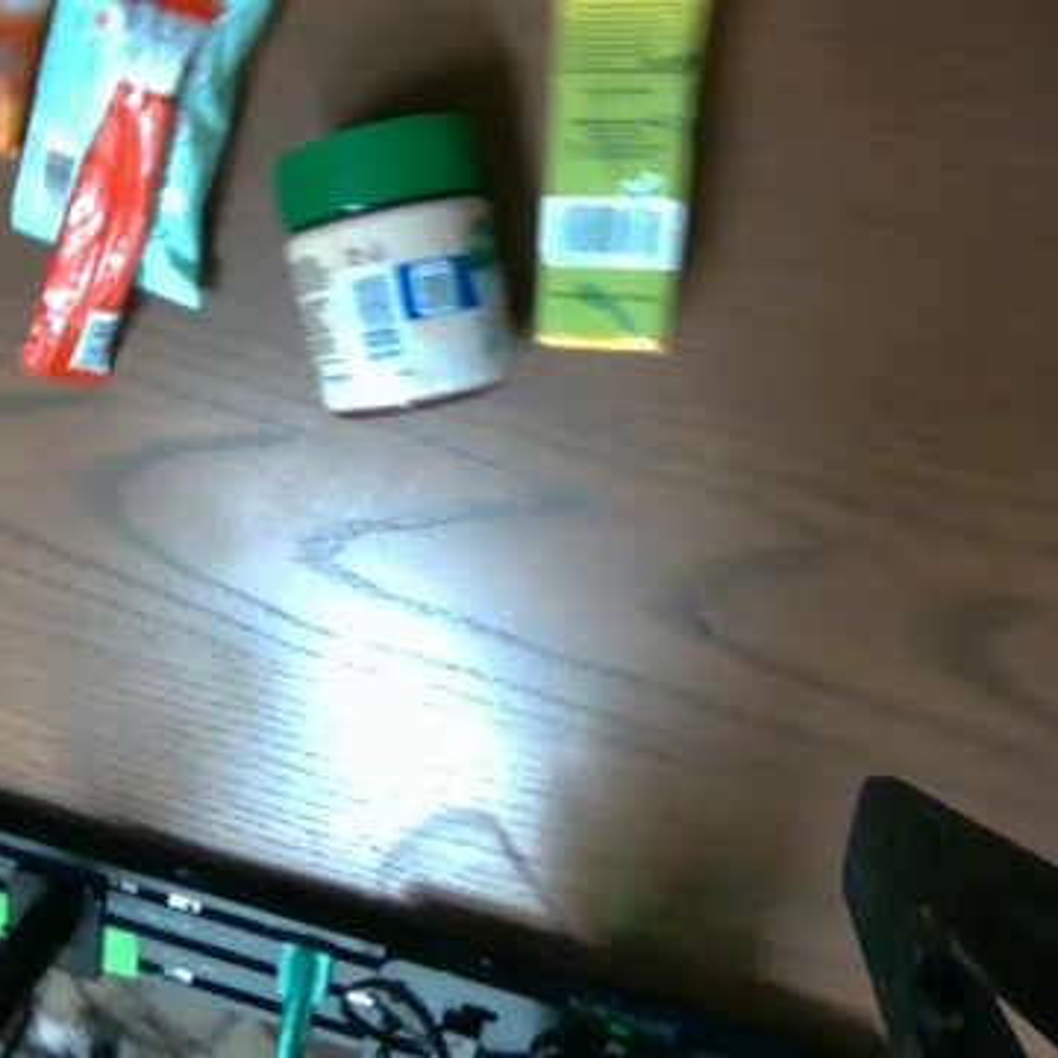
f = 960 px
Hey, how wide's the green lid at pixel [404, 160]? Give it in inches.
Approx. 0.8 inches
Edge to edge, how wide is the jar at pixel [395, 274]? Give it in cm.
Approx. 6.3 centimeters
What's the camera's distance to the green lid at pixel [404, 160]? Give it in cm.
Approx. 27.5 centimeters
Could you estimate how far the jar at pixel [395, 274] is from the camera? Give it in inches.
Approx. 11.0 inches
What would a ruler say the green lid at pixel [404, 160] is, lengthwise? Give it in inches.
Approx. 2.4 inches
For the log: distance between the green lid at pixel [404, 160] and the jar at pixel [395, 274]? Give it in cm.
Approx. 3.2 centimeters
